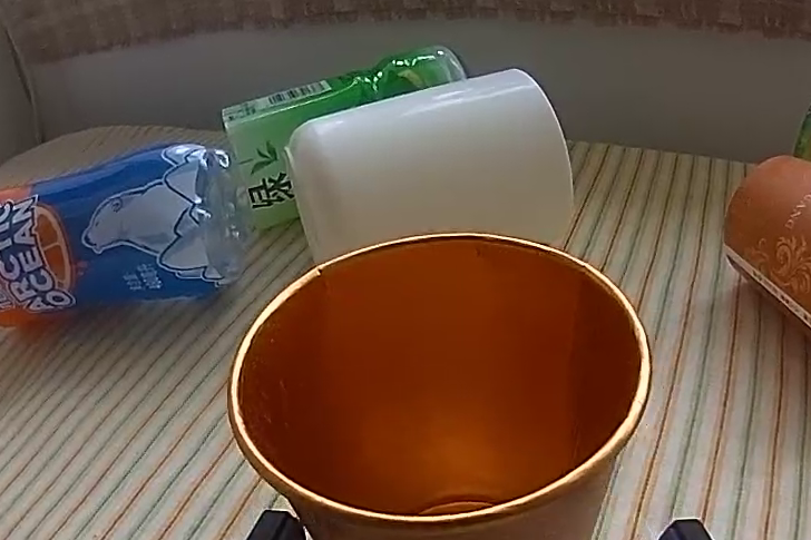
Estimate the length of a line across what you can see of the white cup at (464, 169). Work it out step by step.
True size: about 9.8 cm
Edge pixels: (297, 202), (566, 150)
Apparent size = sqrt((566 - 297)^2 + (202 - 150)^2) = 274 px
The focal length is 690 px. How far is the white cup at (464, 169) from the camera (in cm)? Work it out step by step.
Distance = focal length * true size / apparent size = 690 * 9.8 / 274 = 24.7 cm
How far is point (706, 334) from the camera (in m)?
0.240
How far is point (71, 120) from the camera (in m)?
0.533
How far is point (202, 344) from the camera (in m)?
0.256
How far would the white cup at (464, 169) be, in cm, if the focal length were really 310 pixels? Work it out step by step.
Distance = focal length * true size / apparent size = 310 * 9.8 / 274 = 11.1 cm
